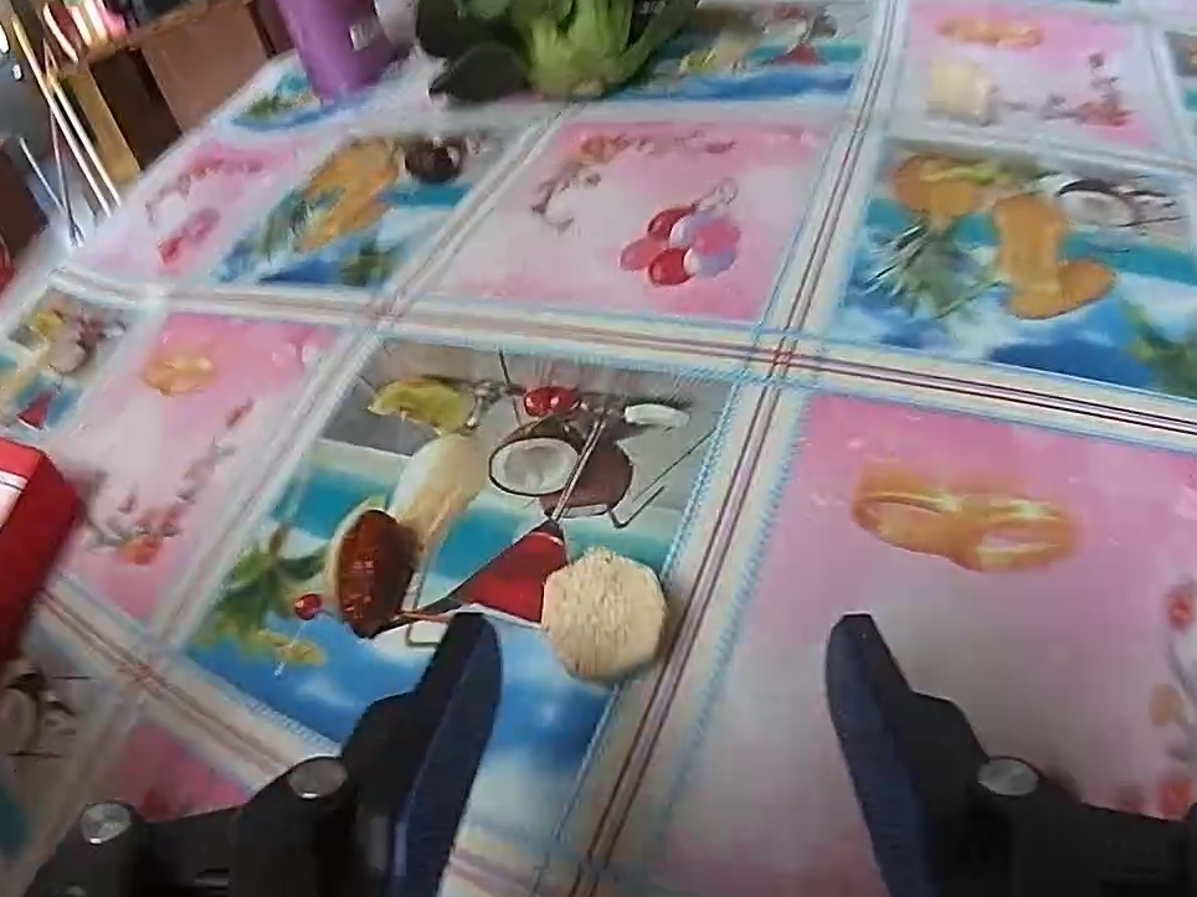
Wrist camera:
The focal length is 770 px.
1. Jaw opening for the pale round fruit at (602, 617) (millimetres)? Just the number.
27
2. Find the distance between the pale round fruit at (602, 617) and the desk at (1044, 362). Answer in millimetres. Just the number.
140
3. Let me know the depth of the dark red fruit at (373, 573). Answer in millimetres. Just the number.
176
